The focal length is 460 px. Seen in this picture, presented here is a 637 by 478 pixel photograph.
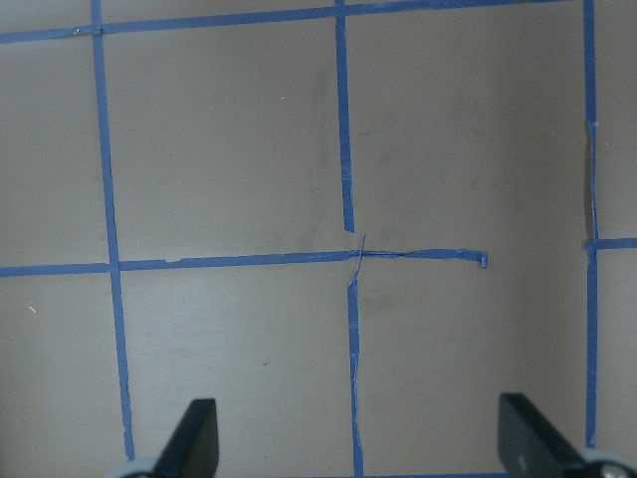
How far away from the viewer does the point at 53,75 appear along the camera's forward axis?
0.46m

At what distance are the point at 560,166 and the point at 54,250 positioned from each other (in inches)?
20.34

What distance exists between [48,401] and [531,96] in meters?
0.59

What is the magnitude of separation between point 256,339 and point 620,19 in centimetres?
46.9

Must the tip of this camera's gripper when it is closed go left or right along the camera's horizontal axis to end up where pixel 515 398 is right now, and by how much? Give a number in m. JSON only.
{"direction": "right", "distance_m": 0.046}

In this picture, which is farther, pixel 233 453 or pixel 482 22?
pixel 233 453

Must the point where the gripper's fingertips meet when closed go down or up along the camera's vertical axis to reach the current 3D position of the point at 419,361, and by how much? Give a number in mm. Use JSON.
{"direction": "down", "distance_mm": 66}

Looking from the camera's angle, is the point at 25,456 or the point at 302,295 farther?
the point at 25,456

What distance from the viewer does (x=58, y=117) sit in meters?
0.47

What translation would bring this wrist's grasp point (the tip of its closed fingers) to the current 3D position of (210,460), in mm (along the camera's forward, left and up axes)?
(-24, 45, -7)

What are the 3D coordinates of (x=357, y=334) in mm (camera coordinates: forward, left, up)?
(471, -39, -95)

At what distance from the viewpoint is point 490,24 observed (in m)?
0.44

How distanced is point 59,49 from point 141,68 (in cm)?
8.7

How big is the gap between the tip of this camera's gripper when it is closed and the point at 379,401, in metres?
0.34

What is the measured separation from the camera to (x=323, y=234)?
464mm

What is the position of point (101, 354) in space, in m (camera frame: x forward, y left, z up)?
(0.487, 0.231, -0.120)

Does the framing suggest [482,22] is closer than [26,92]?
Yes

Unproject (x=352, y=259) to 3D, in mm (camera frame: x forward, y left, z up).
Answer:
(465, -33, -19)

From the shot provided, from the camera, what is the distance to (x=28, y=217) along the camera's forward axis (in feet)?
1.57

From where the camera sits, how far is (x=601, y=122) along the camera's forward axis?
440 mm

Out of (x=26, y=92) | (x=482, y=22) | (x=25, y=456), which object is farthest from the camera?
(x=25, y=456)

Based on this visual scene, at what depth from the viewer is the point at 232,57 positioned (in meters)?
0.45

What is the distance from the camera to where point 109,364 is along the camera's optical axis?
1.600 ft

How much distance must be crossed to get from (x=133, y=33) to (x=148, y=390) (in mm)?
365

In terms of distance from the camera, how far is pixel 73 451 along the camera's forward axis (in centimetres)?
49.9

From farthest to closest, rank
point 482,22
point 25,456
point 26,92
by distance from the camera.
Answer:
1. point 25,456
2. point 26,92
3. point 482,22

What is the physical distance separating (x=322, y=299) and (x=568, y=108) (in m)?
0.30
